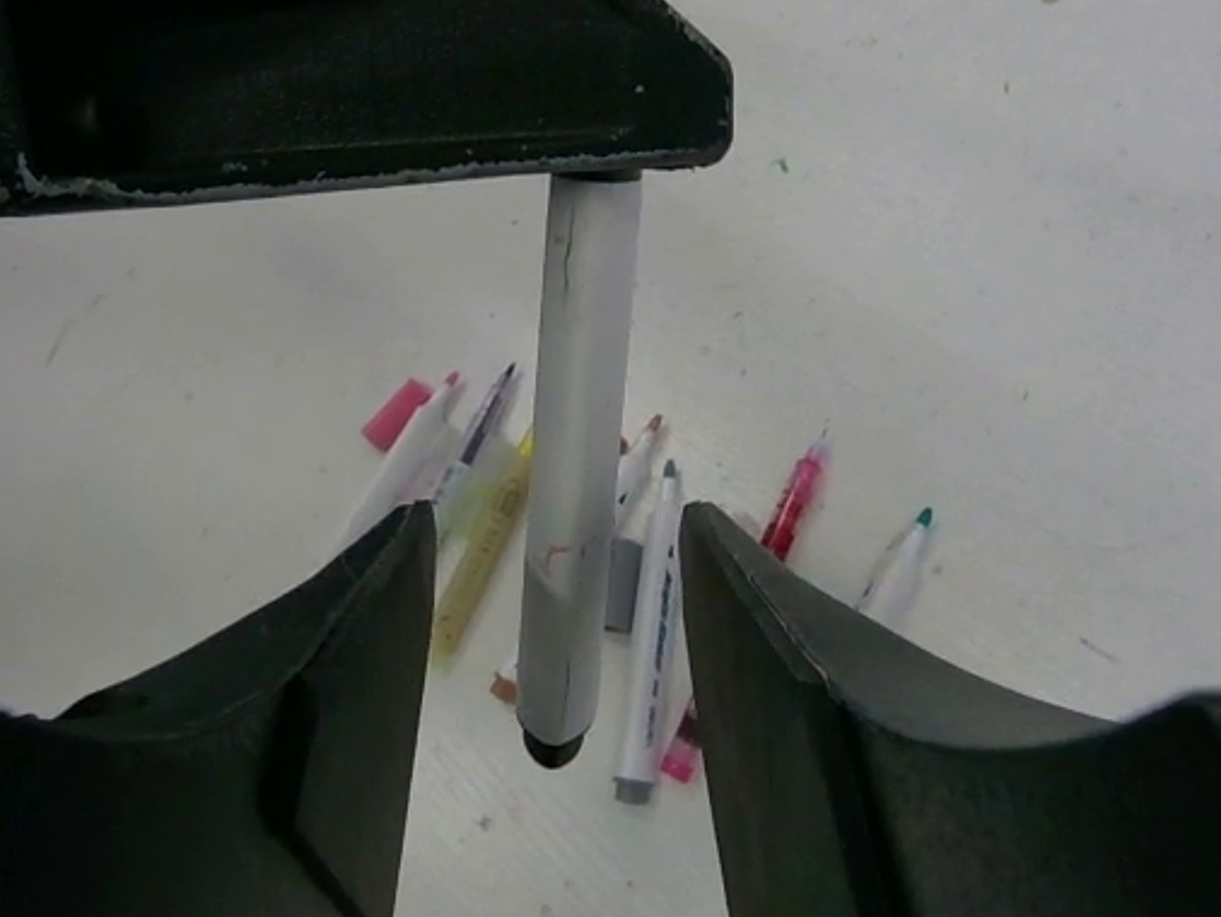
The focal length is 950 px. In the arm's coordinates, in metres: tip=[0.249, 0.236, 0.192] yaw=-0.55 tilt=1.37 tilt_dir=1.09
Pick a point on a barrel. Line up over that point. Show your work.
Barrel: at (582, 377)
Spot straight below the gripper: (740, 673)
Error right in the image ≈ 0.013 m (measured parallel to the ground, though from here the point appears left of the landing spot)
Error up in the image ≈ 0.004 m
Image right, in the arm's axes = (cos(yaw), sin(yaw)) = (cos(-0.55), sin(-0.55)) = (0.853, -0.523)
Image up, in the arm's axes = (-sin(yaw), cos(yaw)) = (0.523, 0.853)
Move = error right × image right + error up × image up = 0.013 × (0.853, -0.523) + 0.004 × (0.523, 0.853) = (0.013, -0.003) m
Goal = tip + move = (0.249, 0.236) + (0.013, -0.003) = (0.262, 0.233) m
Distance to move = √(0.013² + (-0.003)²) = 0.013 m
Already lined up (within 0.02 m)? 0.013 < 0.02, so yes
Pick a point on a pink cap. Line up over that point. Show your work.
Pink cap: at (396, 413)
Spot straight below the gripper: (740, 673)
Error right in the image ≈ -0.129 m
Error up in the image ≈ 0.105 m
Image right, in the arm's axes = (cos(yaw), sin(yaw)) = (cos(-0.55), sin(-0.55)) = (0.853, -0.523)
Image up, in the arm's axes = (-sin(yaw), cos(yaw)) = (0.523, 0.853)
Move = error right × image right + error up × image up = -0.129 × (0.853, -0.523) + 0.105 × (0.523, 0.853) = (-0.055, 0.157) m
Goal = tip + move = (0.249, 0.236) + (-0.055, 0.157) = (0.194, 0.393) m
Distance to move = √((-0.055)² + 0.157²) = 0.166 m
Already lined up (within 0.02 m)? 0.166 ≥ 0.02, so no
